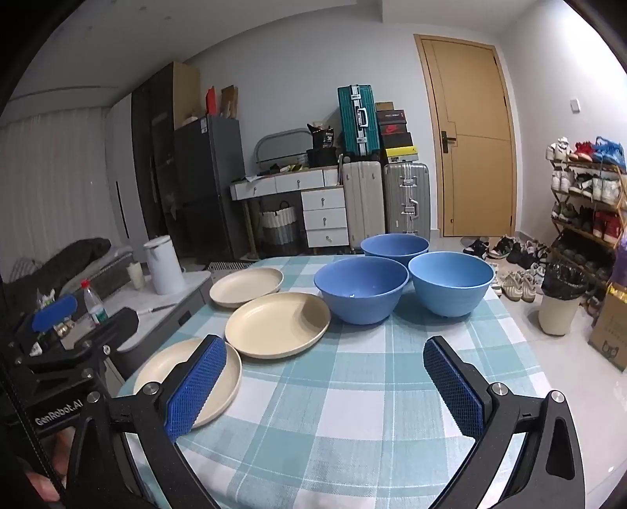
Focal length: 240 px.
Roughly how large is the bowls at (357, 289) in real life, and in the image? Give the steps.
Real size ≈ 14.9 cm
Edges: (315, 285), (401, 294)
Size in the image = sqrt((401 - 315)^2 + (294 - 285)^2) = 86 px
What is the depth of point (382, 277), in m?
0.476
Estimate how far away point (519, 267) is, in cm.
139.7
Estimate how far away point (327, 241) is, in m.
1.962
